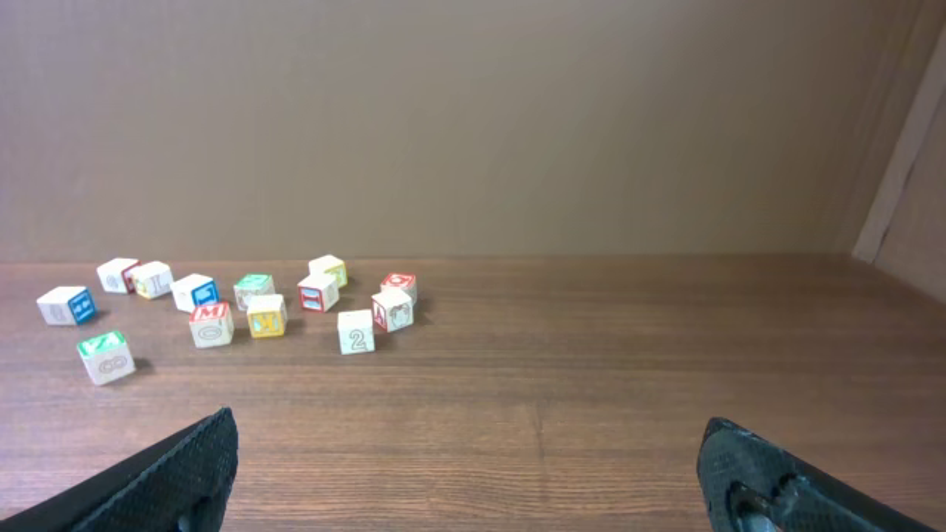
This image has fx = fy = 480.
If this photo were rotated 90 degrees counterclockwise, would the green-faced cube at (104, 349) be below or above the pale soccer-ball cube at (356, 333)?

below

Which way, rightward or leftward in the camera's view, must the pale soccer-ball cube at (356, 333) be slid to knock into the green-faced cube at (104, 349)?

leftward

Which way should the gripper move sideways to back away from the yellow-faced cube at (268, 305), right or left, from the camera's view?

right

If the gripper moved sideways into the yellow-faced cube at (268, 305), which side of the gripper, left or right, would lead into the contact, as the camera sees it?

left

